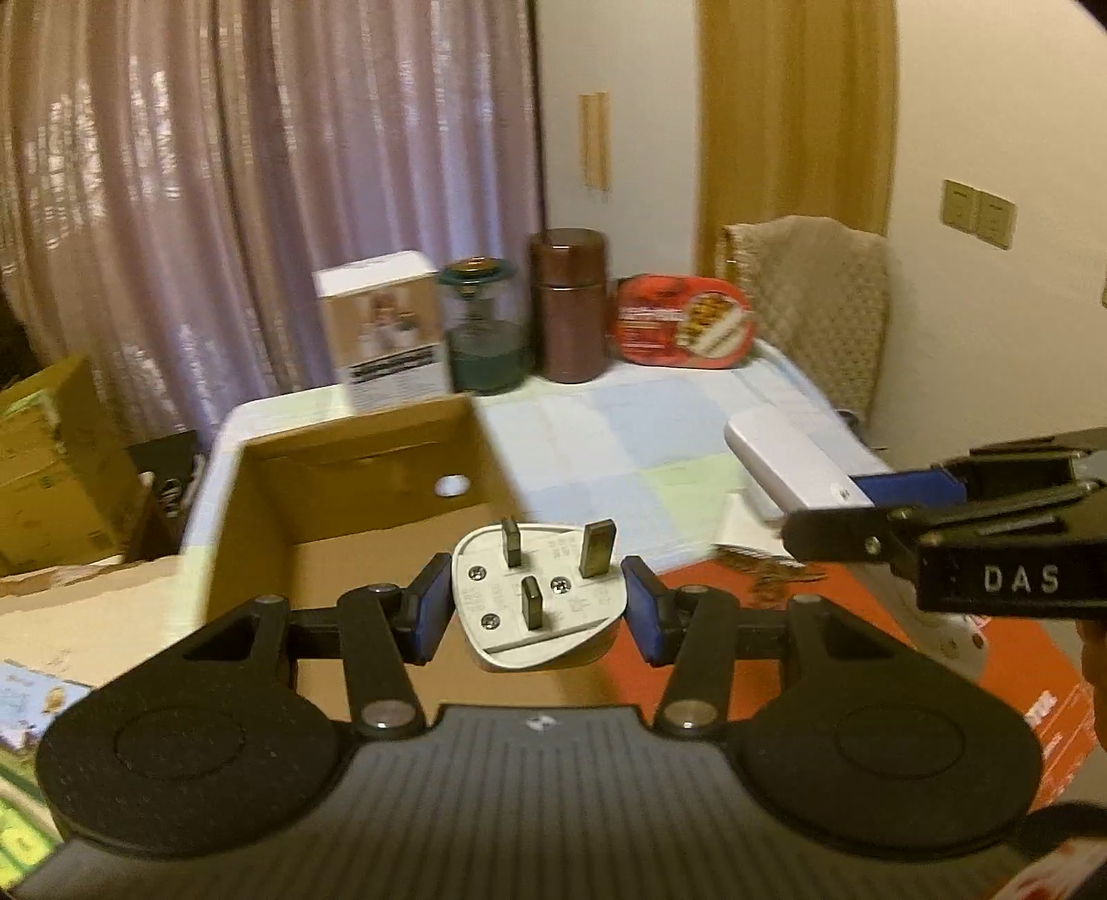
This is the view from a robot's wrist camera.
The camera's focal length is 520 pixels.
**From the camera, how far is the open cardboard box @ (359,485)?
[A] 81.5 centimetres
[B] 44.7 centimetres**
B

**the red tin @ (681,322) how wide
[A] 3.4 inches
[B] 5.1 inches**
B

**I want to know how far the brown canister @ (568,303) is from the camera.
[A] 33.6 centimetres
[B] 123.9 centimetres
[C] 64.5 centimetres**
C

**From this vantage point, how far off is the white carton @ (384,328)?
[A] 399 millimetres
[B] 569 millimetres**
B

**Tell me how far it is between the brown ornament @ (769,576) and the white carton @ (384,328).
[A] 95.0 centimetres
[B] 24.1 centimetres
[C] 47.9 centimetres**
C

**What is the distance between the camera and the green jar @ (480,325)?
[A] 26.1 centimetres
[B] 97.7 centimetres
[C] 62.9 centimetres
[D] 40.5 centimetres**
C

